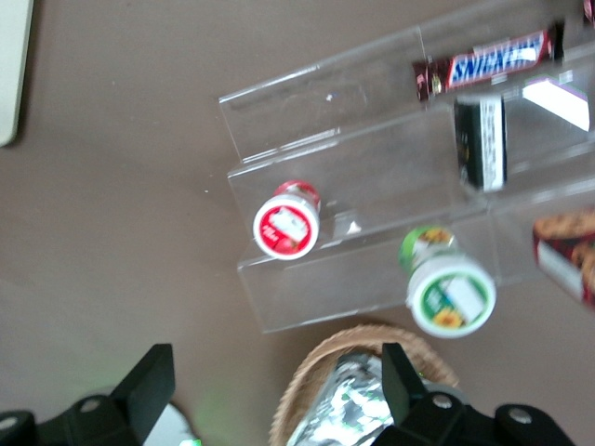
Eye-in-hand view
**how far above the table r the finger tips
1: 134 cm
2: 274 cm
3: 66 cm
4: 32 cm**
4

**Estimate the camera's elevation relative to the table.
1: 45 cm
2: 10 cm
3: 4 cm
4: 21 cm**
1

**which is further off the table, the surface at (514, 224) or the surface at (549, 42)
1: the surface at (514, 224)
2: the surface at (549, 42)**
1

